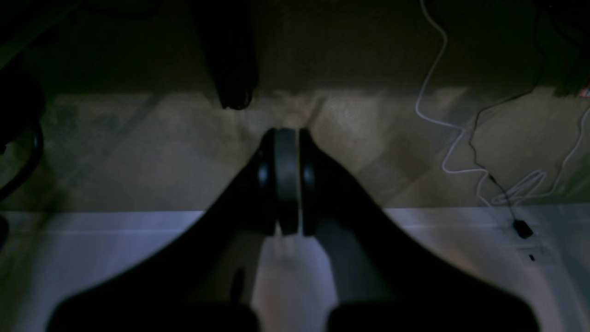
<question>Find the depth of the surface at column 102, row 64.</question>
<answer>0.204 meters</answer>
<question>What distance separates the surface at column 195, row 66 from the camera?</question>
<answer>0.210 meters</answer>
<question>Judging from the image, how far is the surface at column 195, row 66 from the surface at column 277, row 106?</question>
<answer>0.077 meters</answer>
